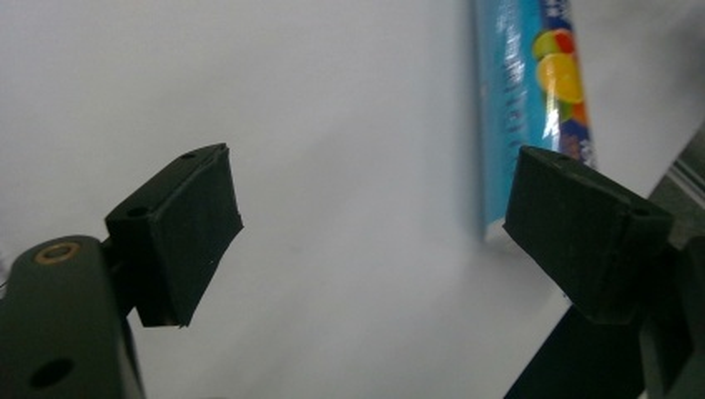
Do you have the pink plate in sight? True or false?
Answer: False.
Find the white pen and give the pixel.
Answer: No white pen in view.
How far into the scene is pixel (296,87), counting from the camera? Roughly is fine.
Answer: 0.24 m.
Pixel (562,379) is how far from the camera? Roughly is fine.
Answer: 0.20 m.
Give the pixel coordinates of the roll.
Answer: (519,100)
